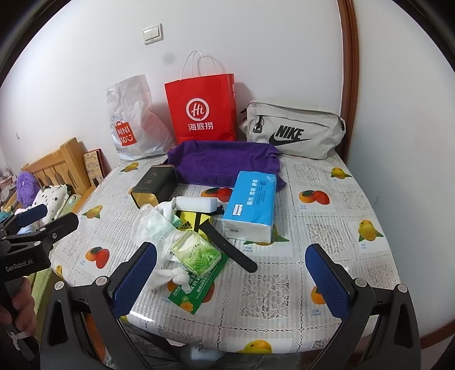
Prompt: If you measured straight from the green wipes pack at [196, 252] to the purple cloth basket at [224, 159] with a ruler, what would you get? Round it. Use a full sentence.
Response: The distance of the green wipes pack at [196, 252] from the purple cloth basket at [224, 159] is about 36cm.

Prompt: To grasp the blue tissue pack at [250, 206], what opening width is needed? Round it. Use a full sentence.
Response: For the blue tissue pack at [250, 206], the width is 9cm.

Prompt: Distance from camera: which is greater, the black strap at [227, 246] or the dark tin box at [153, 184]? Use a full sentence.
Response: Measured from the camera, the farther of the black strap at [227, 246] and the dark tin box at [153, 184] is the dark tin box.

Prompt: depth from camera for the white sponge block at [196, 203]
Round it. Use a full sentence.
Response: The camera is separated from the white sponge block at [196, 203] by 36cm.

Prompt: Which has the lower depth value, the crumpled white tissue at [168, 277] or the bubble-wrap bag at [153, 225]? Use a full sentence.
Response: Weighing the crumpled white tissue at [168, 277] against the bubble-wrap bag at [153, 225] for camera distance, the nearer is the crumpled white tissue.

